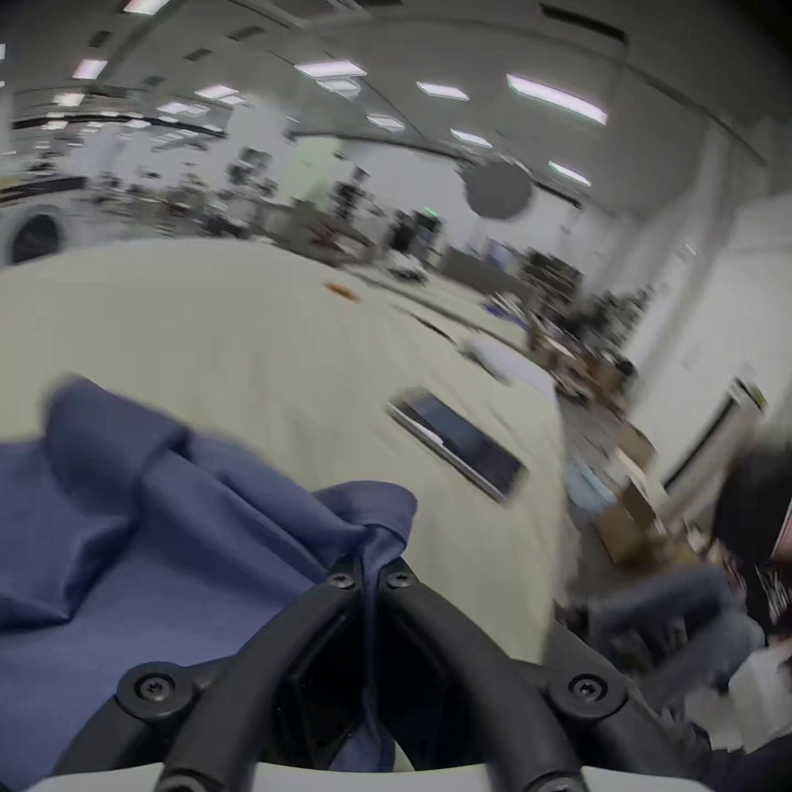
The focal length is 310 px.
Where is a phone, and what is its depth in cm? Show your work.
Position in the image: (419, 412)
Edge pixels: (401, 396), (515, 486)
Size in the image = √((515 − 401)² + (486 − 396)²) = 145 px
Physical size ≈ 14.4 cm
Depth = focal length × physical size ÷ size in the image = 310 × 14.4 ÷ 145 = 30.8 cm
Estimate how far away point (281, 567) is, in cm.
12.1
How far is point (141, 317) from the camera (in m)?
0.290
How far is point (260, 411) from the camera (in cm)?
24.0
